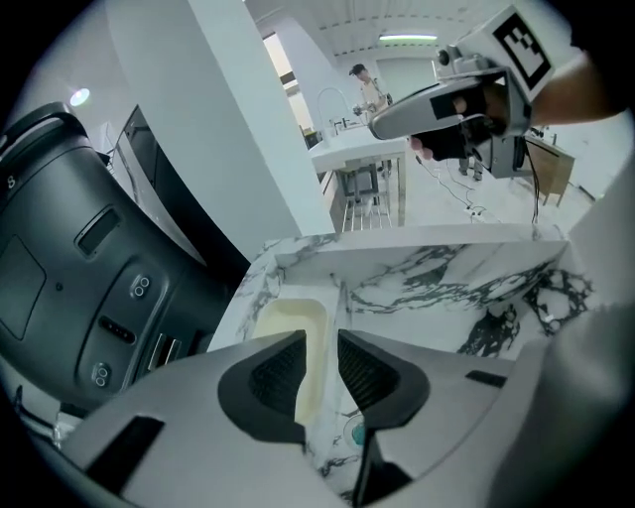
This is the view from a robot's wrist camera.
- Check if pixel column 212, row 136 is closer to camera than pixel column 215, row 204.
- yep
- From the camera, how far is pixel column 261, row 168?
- 21.2cm
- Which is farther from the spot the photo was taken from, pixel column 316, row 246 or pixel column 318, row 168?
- pixel column 318, row 168
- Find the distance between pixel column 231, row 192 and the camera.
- 26.3cm
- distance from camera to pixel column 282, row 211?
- 27.4cm
